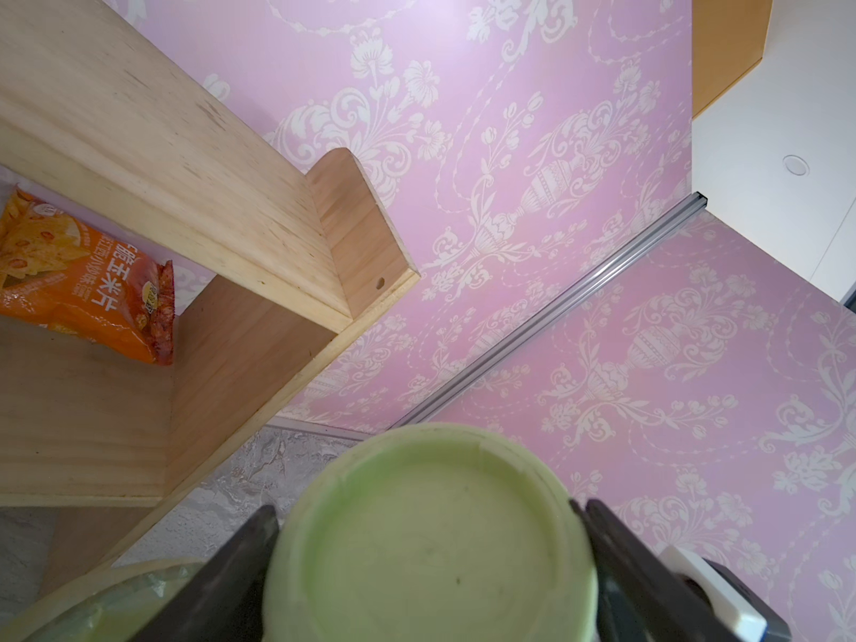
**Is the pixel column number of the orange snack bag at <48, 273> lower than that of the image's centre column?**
Yes

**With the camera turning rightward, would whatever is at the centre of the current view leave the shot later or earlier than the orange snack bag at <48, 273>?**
Later

